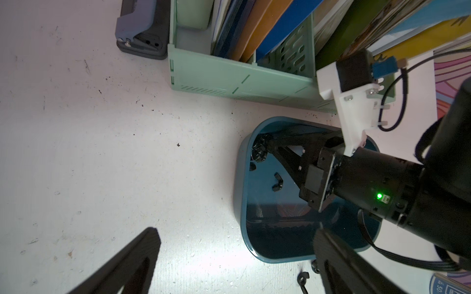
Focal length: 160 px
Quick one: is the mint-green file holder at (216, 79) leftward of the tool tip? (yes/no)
yes
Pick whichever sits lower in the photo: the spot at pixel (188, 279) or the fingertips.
the spot at pixel (188, 279)
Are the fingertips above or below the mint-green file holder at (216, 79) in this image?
below
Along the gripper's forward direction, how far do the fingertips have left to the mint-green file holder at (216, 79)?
13.9 centimeters
